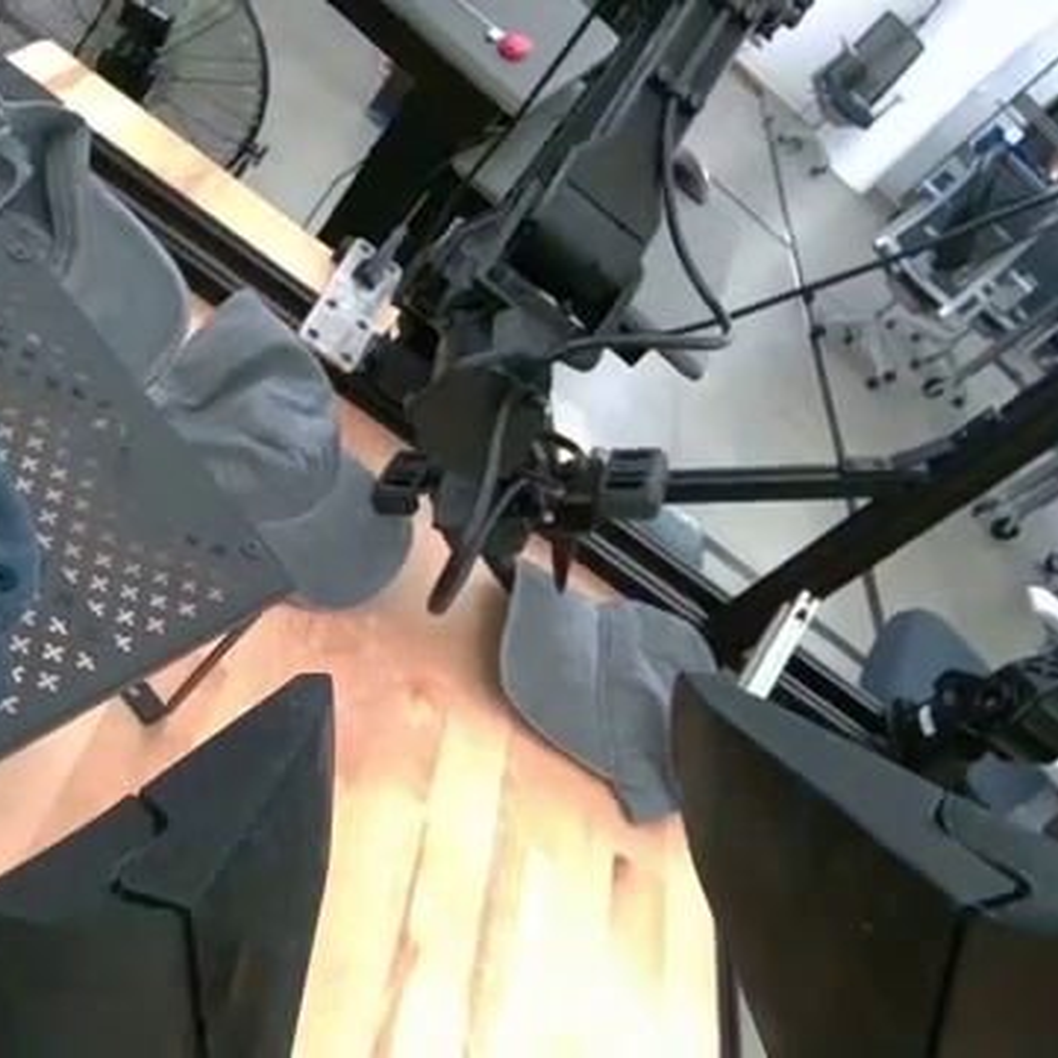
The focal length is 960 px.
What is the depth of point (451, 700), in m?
0.616
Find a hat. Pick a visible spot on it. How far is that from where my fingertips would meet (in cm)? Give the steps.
Where the fingertips would meet: at (498, 705), depth ~ 11.0 cm
Hat: at (242, 395), depth ~ 59.0 cm
Ahead = object depth - fingertip depth = 59.0 - 11.0 = 48.0 cm
Right of the fingertips ~ -11.4 cm
Down from the fingertips ~ -10.8 cm
Total distance = sqrt(ahead**2 + right**2 + down**2) = sqrt(48.0**2 + (-11.4)**2 + (-10.8)**2) = 50.5 cm
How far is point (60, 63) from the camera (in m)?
0.782
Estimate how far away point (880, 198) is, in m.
5.107
